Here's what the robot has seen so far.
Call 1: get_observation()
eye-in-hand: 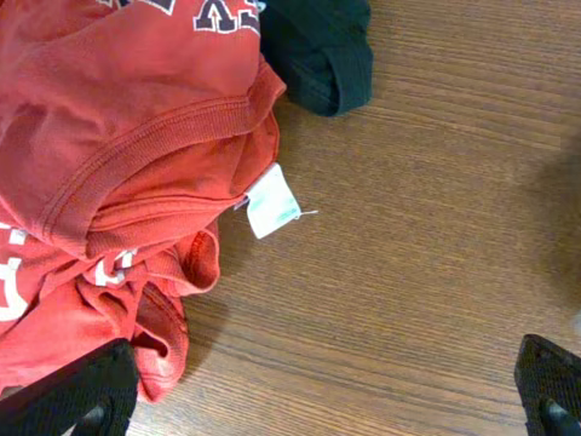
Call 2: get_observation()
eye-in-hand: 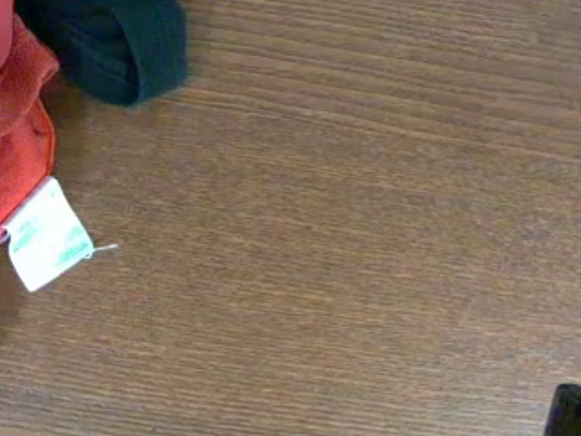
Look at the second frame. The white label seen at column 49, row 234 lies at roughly 239 mm from the camera.
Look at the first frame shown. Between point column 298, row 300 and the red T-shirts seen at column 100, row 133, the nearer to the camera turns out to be the red T-shirts seen at column 100, row 133.
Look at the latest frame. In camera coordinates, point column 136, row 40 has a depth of 234 mm.
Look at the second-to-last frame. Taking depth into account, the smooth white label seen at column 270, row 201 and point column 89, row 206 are 98 mm apart.
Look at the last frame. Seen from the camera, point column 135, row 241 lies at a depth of 243 mm.
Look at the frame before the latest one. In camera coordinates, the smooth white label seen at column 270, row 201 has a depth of 248 mm.
